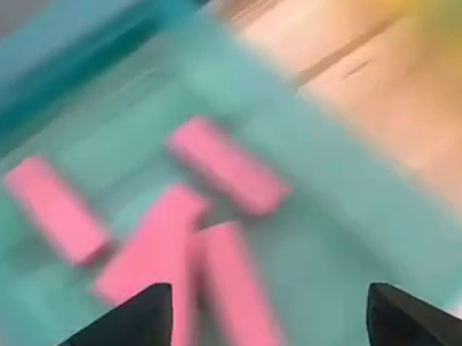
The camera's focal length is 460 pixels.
How far forward, along the gripper's axis, is the pink block located at (240, 177) from the tips of the jaws? 0.17 meters.
